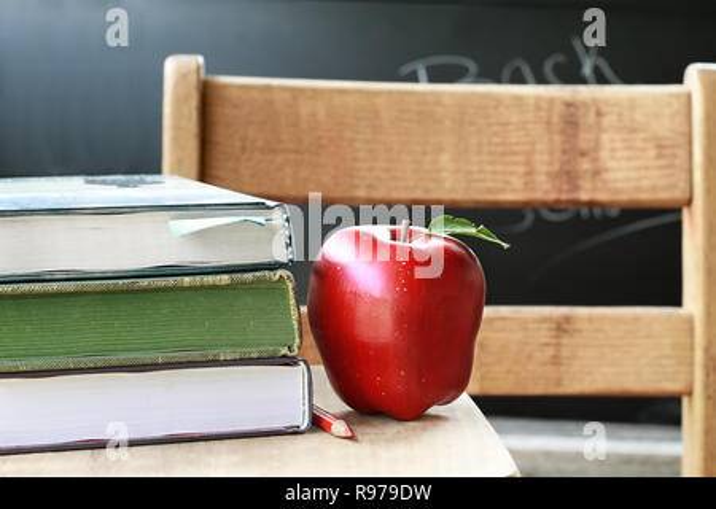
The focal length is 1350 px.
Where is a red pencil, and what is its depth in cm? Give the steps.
Pixel: (331, 423)
Edge pixels: (314, 411), (354, 438)
Size in pixels = √((354 − 314)² + (438 − 411)²) = 48 px
True size ≈ 2.1 cm
Distance from the camera = focal length × true size / size in pixels = 1350 × 2.1 / 48 = 59.1 cm
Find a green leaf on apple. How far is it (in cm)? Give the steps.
Pixel: (462, 229)
Edge pixels: (430, 221), (508, 244)
Size in pixels = √((508 − 430)² + (244 − 221)²) = 81 px
True size ≈ 3.6 cm
Distance from the camera = focal length × true size / size in pixels = 1350 × 3.6 / 81 = 60.0 cm
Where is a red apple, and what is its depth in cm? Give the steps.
Pixel: (396, 317)
Edge pixels: (379, 226), (414, 417)
Size in pixels = √((414 − 379)² + (417 − 226)²) = 194 px
True size ≈ 8.6 cm
Distance from the camera = focal length × true size / size in pixels = 1350 × 8.6 / 194 = 59.8 cm
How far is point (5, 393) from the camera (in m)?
0.544
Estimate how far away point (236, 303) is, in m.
0.560
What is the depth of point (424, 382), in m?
0.597
